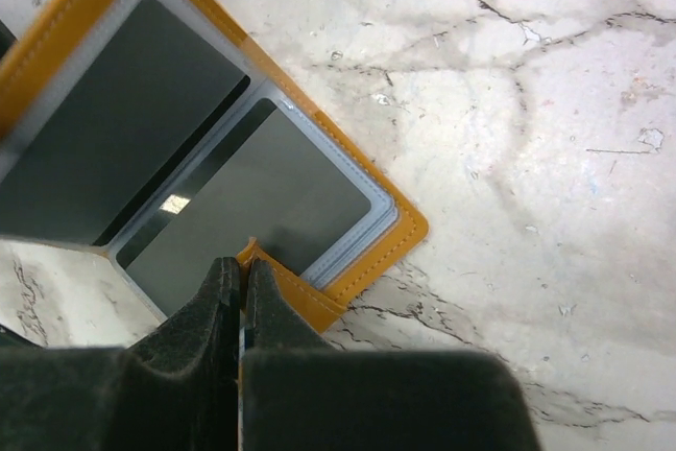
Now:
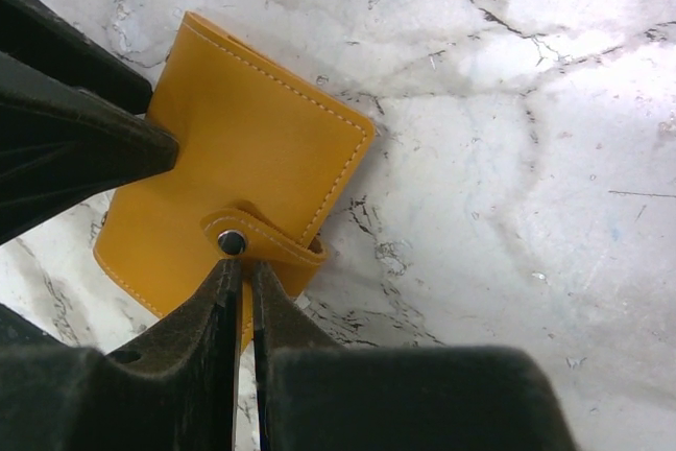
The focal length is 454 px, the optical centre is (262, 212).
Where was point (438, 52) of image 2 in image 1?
[441, 33]
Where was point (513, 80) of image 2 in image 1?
[504, 57]
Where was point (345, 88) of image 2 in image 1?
[358, 62]
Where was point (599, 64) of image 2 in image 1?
[572, 44]
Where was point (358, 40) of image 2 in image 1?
[371, 21]
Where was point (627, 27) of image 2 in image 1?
[592, 16]
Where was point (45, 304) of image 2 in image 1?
[10, 294]
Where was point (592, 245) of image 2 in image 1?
[575, 198]
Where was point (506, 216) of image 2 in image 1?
[501, 175]
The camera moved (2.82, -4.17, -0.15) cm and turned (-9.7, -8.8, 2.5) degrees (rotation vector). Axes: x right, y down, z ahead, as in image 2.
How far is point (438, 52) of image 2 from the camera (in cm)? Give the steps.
In image 1: (441, 33)
Lens distortion: small
Corrected for the turn = (441, 33) rotated by (9.7, 8.8, -2.5) degrees = (538, -94)
Parallax in y = -94 - 52 = -146 px
Pixels from centre = -94 - 212 = -306 px
Depth = (focal length * move down - pixels from centre * move ahead) / parallax = (454 * (-4.17) - (-306) * (-0.15)) / (-146) = (-1893.18 - 45.9) / (-146) = -1939.08 / (-146) = 13.3 cm
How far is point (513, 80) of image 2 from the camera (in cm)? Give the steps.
In image 1: (504, 57)
Lens distortion: small
Corrected for the turn = (504, 57) rotated by (9.7, 8.8, -2.5) degrees = (619, -73)
Parallax in y = -73 - 80 = -153 px
Pixels from centre = -73 - 212 = -285 px
Depth = (focal length * move down - pixels from centre * move ahead) / parallax = (454 * (-4.17) - (-285) * (-0.15)) / (-153) = (-1893.18 - 42.75) / (-153) = -1935.93 / (-153) = 12.7 cm
